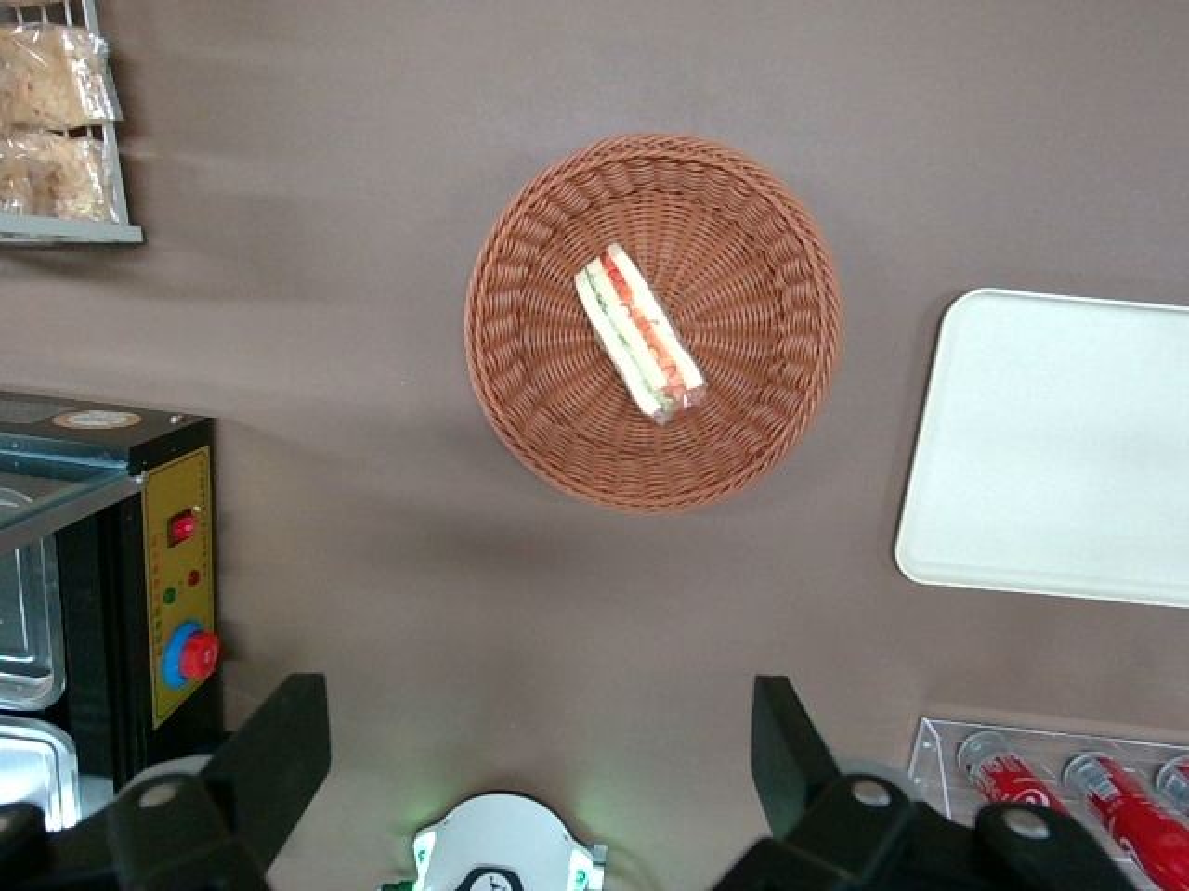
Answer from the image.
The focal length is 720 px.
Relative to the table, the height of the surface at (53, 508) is twenty centimetres.
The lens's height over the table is sixty-three centimetres.
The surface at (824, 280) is six centimetres above the table.
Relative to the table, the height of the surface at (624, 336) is nine centimetres.
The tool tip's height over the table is forty-eight centimetres.
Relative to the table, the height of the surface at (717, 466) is three centimetres.
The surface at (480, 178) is zero centimetres above the table.
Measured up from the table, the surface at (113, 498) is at fourteen centimetres.
